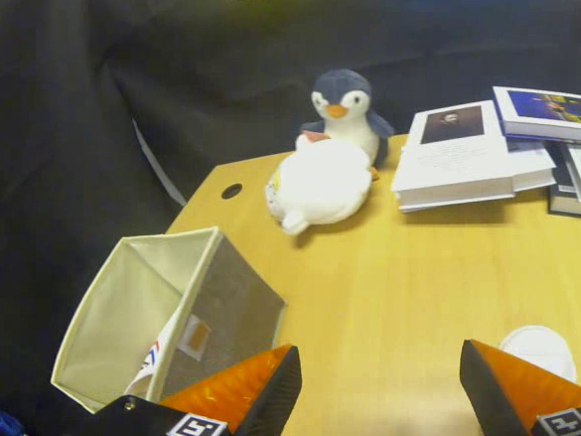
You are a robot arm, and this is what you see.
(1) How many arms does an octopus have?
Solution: Eight arms
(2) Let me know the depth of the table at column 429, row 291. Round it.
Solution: ~36 cm.
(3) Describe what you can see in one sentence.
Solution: Two plush toys, one of them a penguin, sit on a light wooden table with some books on the right, a fabric bin on the left, and a dark cloth behind.
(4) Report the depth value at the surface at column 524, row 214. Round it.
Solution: ~37 cm.
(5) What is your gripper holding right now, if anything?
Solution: My gripper isn't holding anything.
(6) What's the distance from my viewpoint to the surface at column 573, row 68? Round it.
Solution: ~43 cm.
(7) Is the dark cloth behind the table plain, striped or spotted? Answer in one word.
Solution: Plain
